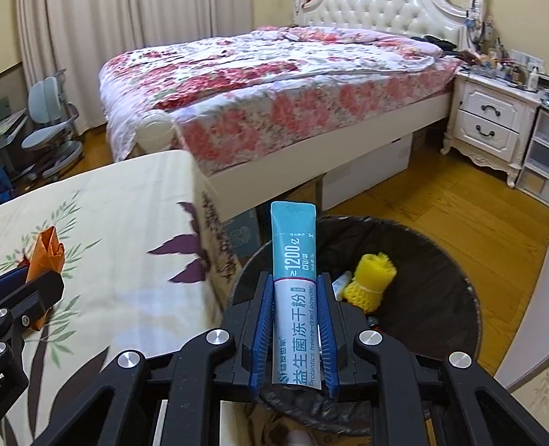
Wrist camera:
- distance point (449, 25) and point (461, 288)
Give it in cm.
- 203 centimeters
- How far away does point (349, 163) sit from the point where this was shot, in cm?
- 118 centimeters
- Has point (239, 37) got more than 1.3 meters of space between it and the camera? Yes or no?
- yes
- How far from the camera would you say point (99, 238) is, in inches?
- 11 inches
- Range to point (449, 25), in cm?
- 138 centimeters
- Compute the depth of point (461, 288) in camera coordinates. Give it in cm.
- 28 centimeters
